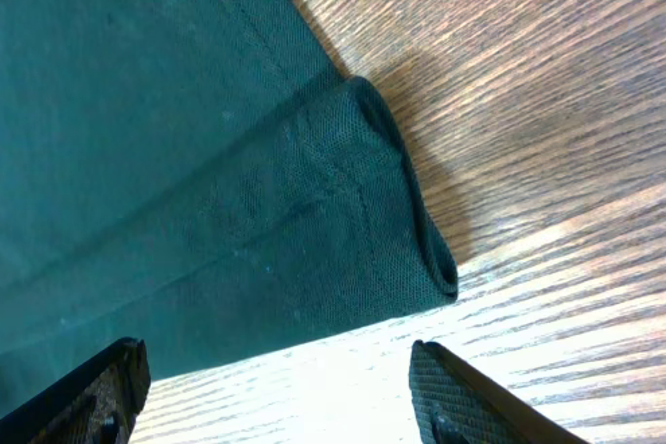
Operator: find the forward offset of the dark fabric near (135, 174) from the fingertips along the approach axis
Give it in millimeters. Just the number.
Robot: 106
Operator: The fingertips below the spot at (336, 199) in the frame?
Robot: yes
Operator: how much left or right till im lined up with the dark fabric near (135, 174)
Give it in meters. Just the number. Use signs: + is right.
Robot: -0.063
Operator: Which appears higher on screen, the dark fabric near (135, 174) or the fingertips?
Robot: the dark fabric near (135, 174)
